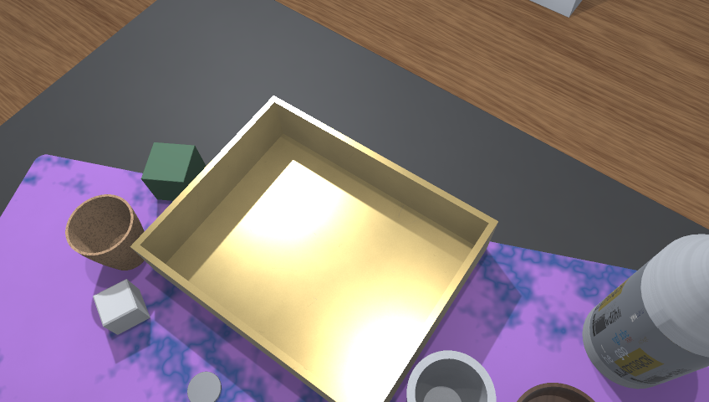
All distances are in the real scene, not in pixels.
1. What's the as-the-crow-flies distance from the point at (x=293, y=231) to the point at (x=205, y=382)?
12 cm.
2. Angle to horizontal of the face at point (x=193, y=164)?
89°.
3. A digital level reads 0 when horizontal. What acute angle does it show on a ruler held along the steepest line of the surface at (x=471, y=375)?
85°.
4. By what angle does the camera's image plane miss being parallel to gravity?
62°.
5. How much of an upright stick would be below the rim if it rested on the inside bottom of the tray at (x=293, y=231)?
4 cm.
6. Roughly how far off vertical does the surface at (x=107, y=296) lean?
90°.
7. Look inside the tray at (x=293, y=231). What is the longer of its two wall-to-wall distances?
19 cm.
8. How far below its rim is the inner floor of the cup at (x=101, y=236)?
5 cm.
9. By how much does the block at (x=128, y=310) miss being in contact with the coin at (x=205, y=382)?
6 cm.
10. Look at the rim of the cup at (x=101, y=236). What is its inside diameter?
4 cm.
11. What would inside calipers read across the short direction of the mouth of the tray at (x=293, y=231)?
15 cm.
